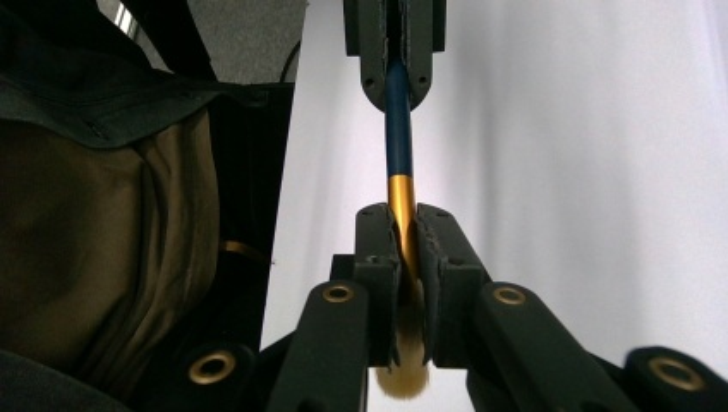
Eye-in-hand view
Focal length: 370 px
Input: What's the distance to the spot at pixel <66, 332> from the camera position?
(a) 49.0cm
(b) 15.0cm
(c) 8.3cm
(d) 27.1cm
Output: (d) 27.1cm
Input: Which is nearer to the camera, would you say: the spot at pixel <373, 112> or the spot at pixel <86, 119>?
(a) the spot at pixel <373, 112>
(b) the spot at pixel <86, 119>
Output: (a) the spot at pixel <373, 112>
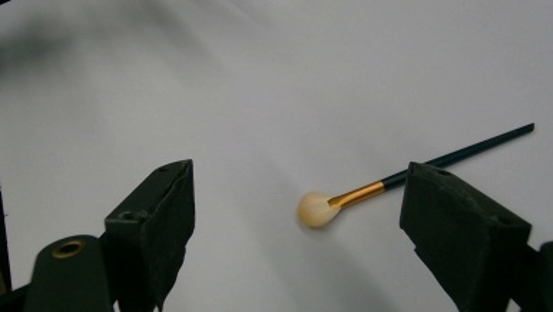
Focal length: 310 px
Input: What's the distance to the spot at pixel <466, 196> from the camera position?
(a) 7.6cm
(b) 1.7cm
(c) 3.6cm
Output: (a) 7.6cm
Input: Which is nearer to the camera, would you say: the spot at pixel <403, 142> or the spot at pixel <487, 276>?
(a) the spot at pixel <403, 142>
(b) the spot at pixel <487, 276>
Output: (b) the spot at pixel <487, 276>
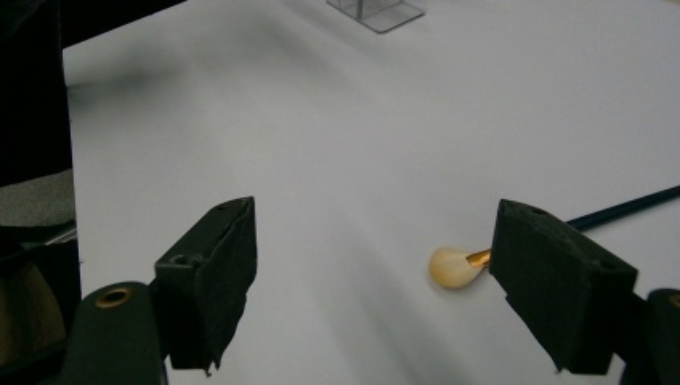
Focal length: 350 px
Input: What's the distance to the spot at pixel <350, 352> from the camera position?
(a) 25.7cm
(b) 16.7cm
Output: (b) 16.7cm
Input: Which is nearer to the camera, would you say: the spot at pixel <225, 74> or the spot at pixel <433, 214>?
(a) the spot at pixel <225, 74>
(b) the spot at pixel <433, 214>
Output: (b) the spot at pixel <433, 214>
